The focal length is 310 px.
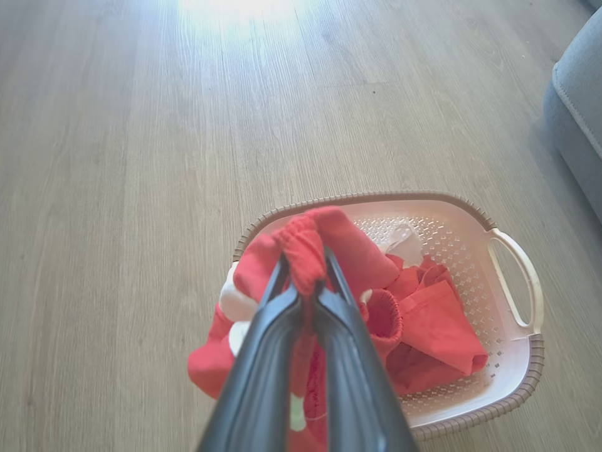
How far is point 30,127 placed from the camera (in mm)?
592

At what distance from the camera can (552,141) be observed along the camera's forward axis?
53.4 centimetres

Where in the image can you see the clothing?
(357, 255)

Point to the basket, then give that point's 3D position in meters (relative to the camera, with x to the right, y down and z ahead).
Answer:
(469, 263), at (0.206, 0.047, 0.366)

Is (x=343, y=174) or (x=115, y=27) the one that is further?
(x=115, y=27)

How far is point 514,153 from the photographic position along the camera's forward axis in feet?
1.88

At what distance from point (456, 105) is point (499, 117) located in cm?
9.1

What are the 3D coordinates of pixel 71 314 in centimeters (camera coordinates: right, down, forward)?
(-33.1, 12.8, 45.6)

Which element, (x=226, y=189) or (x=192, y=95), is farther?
(x=192, y=95)

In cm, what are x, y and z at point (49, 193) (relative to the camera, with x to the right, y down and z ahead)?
(-43.0, -5.7, 53.5)

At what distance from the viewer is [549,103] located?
512 millimetres

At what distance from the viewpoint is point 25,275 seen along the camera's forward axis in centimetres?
48.0

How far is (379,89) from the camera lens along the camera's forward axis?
2.089 feet

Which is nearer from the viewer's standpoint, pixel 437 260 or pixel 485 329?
pixel 485 329

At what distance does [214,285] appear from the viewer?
470 millimetres

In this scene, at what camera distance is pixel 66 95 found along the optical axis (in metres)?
0.62

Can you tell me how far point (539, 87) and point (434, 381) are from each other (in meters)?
0.70

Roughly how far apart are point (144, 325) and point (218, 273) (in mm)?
122

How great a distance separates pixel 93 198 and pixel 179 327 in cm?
27.5
